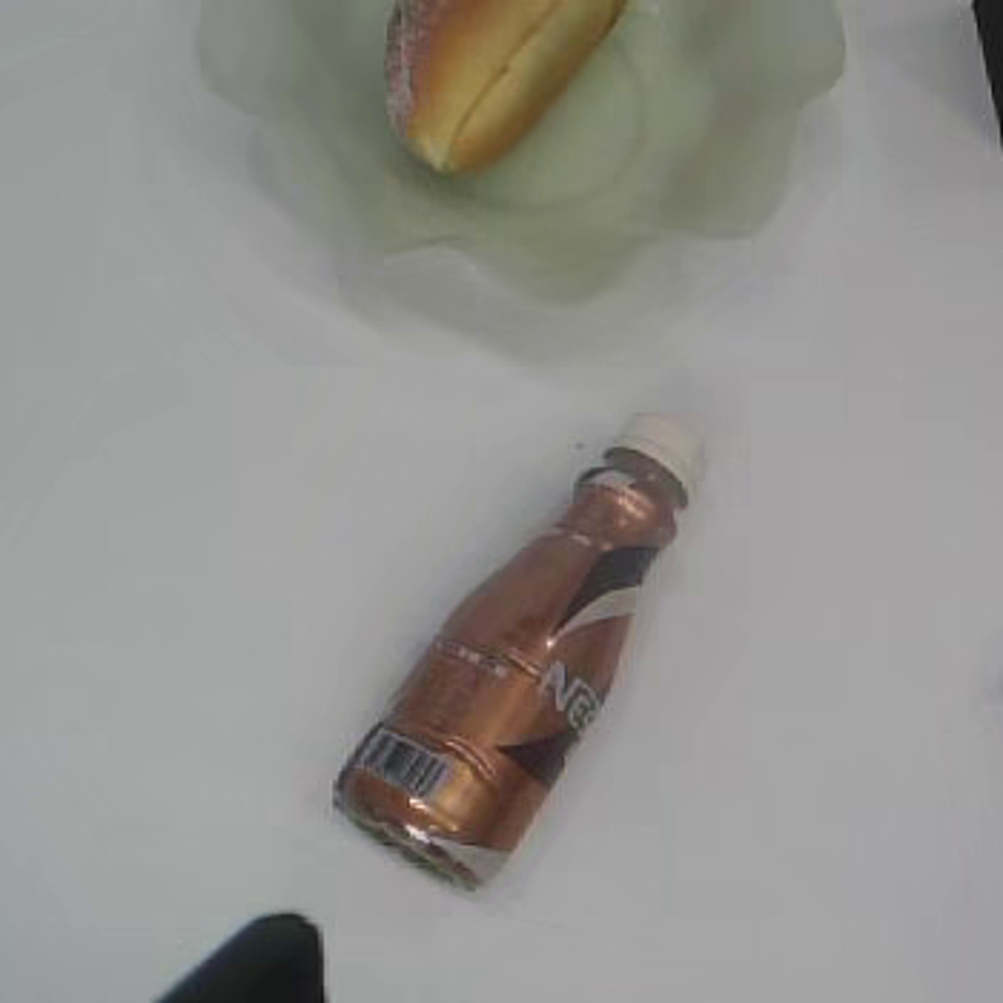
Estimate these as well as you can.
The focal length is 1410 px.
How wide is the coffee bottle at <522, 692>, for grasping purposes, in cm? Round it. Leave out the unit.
5

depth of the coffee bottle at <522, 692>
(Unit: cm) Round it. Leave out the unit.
42

